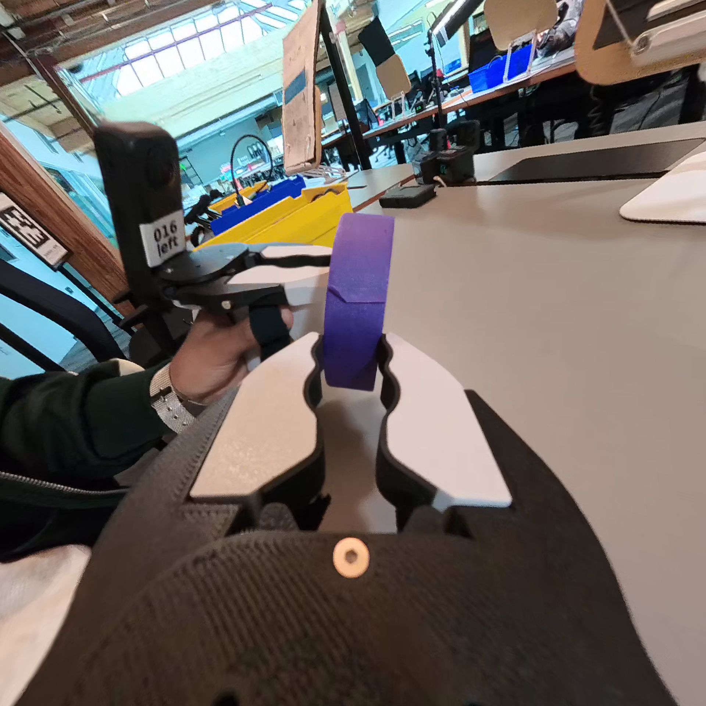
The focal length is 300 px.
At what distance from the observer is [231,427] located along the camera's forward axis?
80mm

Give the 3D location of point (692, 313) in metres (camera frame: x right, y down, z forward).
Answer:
(0.231, -0.027, 0.202)

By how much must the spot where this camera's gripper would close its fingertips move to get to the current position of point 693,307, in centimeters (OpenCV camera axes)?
(23.6, -2.4, 5.9)

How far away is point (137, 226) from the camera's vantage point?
0.615 feet

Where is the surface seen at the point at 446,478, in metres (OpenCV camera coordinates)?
(0.022, 0.029, 0.068)

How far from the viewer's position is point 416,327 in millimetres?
307

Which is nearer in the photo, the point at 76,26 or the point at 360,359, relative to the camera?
the point at 360,359

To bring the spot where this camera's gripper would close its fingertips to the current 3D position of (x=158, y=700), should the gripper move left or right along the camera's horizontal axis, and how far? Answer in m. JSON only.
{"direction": "left", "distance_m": 0.024}

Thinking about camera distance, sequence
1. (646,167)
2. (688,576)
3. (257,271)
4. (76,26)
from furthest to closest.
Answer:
(76,26), (646,167), (257,271), (688,576)

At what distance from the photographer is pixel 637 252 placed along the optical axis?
10.45 inches

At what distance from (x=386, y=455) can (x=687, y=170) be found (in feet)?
1.609

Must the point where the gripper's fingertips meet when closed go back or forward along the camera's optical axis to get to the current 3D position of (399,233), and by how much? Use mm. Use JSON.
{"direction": "forward", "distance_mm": 375}

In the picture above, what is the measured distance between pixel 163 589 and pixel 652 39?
1.336 feet

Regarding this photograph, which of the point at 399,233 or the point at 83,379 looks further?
the point at 399,233

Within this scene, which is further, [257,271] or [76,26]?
[76,26]

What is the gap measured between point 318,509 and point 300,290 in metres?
0.145

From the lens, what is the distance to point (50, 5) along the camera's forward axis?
358.1 cm

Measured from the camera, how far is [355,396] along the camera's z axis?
0.872ft

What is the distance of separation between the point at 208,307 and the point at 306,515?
15.1 cm

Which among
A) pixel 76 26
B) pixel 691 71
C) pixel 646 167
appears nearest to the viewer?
pixel 646 167

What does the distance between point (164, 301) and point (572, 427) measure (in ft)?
0.953

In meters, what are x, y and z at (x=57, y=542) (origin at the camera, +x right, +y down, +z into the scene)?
(-0.238, 0.152, 0.238)

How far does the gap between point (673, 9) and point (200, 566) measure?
0.408 meters

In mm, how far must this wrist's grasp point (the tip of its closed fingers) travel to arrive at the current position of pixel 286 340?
86

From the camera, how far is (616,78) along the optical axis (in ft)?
0.851

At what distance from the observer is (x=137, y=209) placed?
18.2 cm

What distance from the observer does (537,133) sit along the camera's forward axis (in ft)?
5.964
